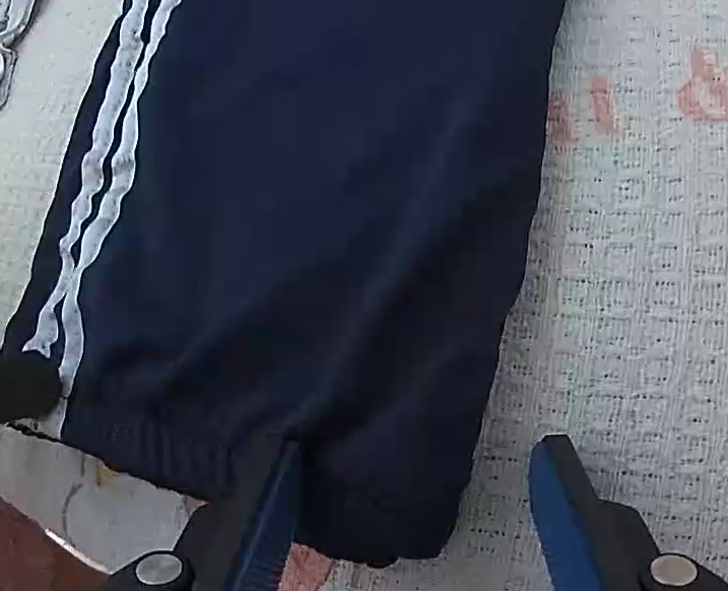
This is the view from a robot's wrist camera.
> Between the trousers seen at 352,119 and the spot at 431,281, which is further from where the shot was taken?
The trousers seen at 352,119
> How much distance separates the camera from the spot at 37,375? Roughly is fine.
16 centimetres
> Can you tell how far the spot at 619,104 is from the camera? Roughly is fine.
13 centimetres
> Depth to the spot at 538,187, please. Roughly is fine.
13 centimetres
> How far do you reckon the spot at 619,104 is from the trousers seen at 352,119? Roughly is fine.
7 centimetres
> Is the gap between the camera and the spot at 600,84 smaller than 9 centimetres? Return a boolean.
False
